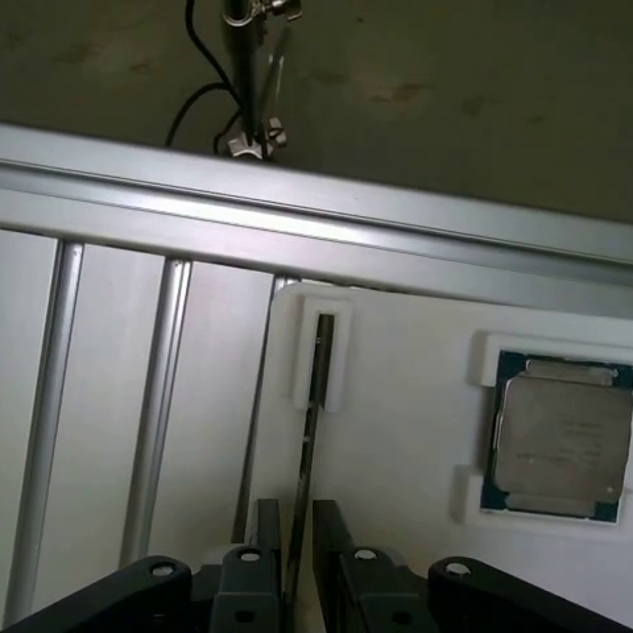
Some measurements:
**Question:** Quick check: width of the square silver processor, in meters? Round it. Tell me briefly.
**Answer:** 0.04 metres wide.

